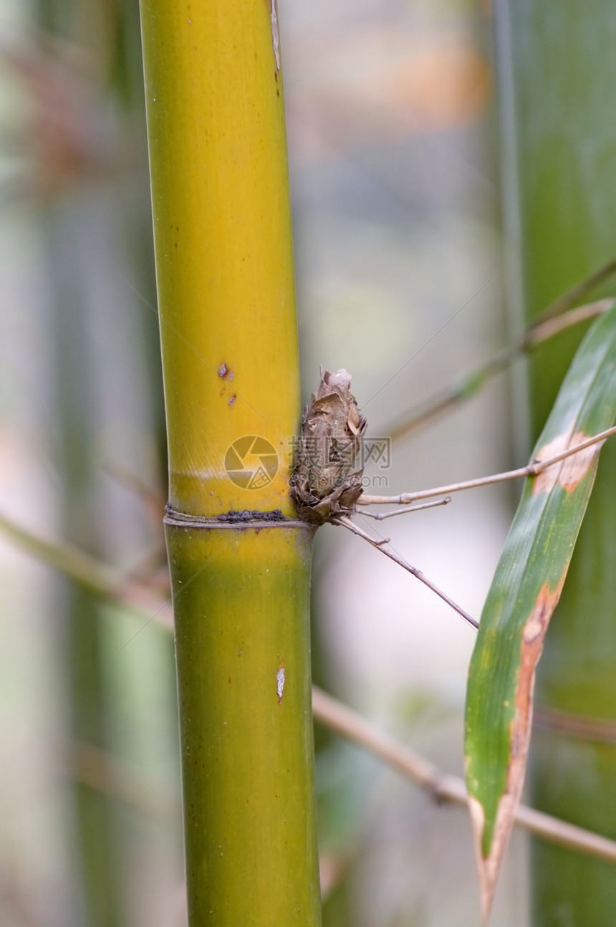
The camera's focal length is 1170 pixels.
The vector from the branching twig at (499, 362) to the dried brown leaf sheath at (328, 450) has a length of 14 centimeters.
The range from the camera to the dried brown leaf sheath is 27 centimeters.
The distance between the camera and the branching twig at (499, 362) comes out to 40 centimeters.
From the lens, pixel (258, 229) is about 27 centimeters away.
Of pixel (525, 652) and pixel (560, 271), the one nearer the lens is pixel (525, 652).
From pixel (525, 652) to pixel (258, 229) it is 12 centimeters.
